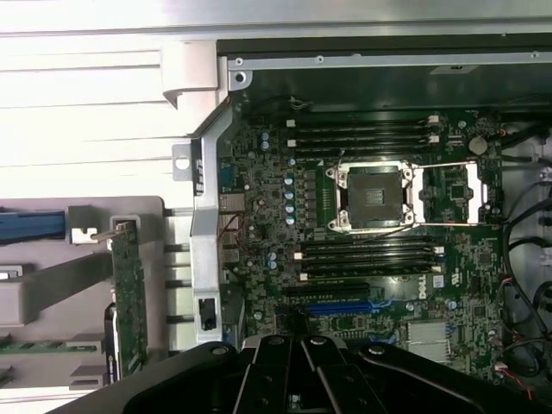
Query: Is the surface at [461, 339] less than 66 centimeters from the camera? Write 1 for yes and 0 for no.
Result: 1
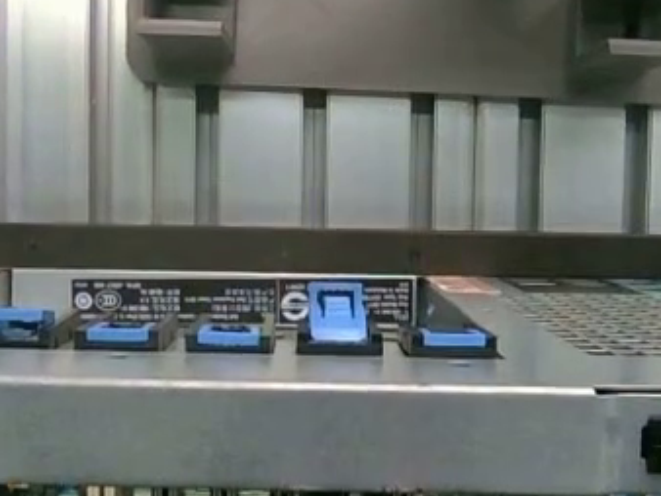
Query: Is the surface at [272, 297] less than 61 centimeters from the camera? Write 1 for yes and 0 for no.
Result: 1
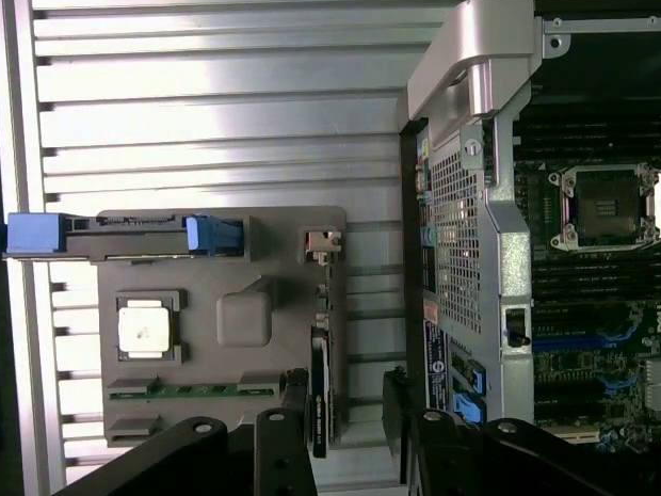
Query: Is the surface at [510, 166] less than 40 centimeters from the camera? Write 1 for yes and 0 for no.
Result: 1
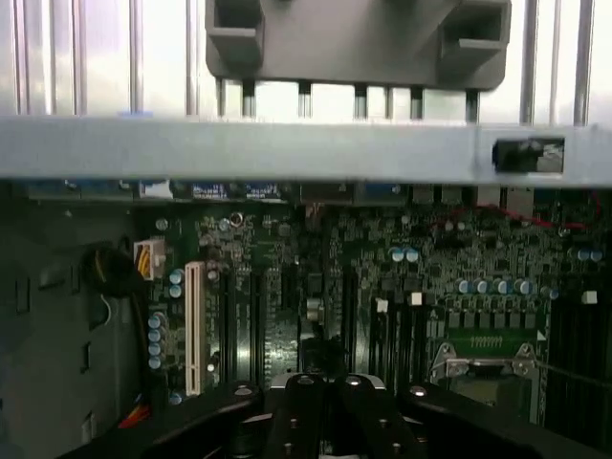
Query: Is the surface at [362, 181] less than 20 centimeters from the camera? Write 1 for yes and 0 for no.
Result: 1
